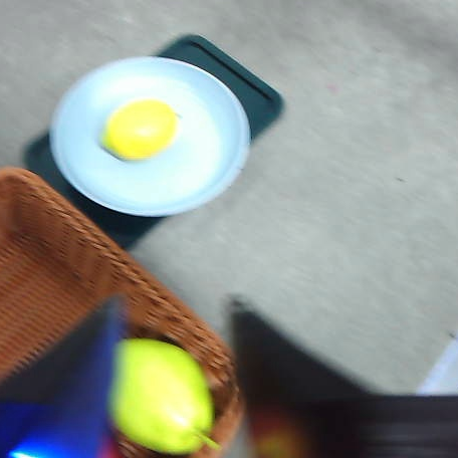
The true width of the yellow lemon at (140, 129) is 75 mm.
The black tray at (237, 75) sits 541 mm from the camera.
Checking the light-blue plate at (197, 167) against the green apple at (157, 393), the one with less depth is the green apple.
